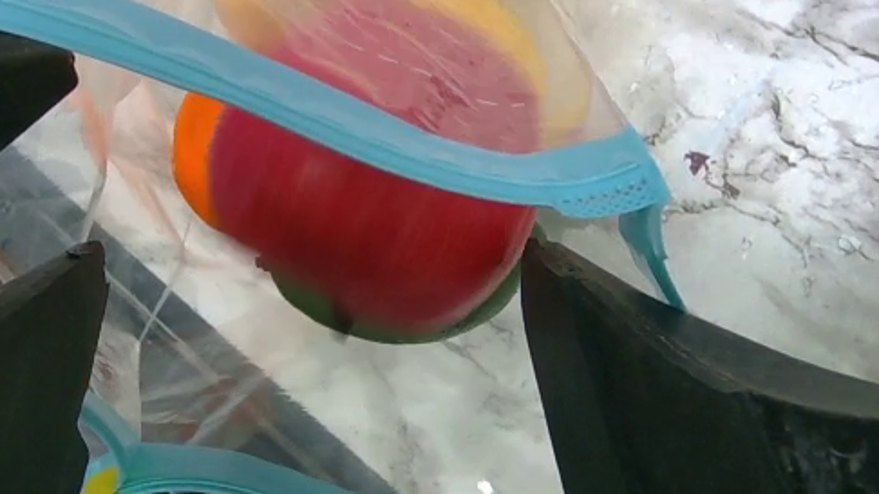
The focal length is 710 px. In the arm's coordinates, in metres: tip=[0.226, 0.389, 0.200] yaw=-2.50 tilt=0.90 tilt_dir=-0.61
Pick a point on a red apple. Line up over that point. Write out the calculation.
Red apple: pixel (406, 254)
Going straight down, the gripper lands at: (321, 260)
Offset right in the picture ≈ 0.018 m
Offset up in the picture ≈ 0.003 m
Picture right, in the arm's axes = (cos(yaw), sin(yaw)) = (cos(-2.50), sin(-2.50)) = (-0.801, -0.598)
Picture up, in the arm's axes = (-sin(yaw), cos(yaw)) = (0.598, -0.801)
Move = offset right · picture right + offset up · picture up = 0.018 · (-0.801, -0.598) + 0.003 · (0.598, -0.801) = (-0.013, -0.013) m
New position = tip + move = (0.226, 0.389) + (-0.013, -0.013) = (0.213, 0.376) m
Length of the move = √((-0.013)² + (-0.013)²) = 0.018 m
Already lined up (within 0.02 m)? 0.018 < 0.02, so yes
